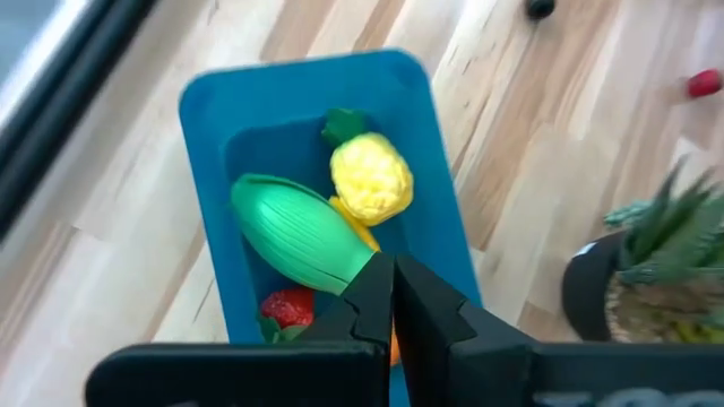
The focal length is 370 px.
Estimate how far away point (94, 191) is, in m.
0.216
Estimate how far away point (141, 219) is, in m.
0.220
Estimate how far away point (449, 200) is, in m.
0.198
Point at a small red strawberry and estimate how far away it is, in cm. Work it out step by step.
Position in the image: (287, 305)
Opposite edges: (259, 318), (313, 310)
Size in pixels = √((313 - 259)² + (318 - 310)²) = 55 px
True size ≈ 3.0 cm
Depth = focal length · true size / size in pixels = 370 · 3.0 / 55 = 20.2 cm
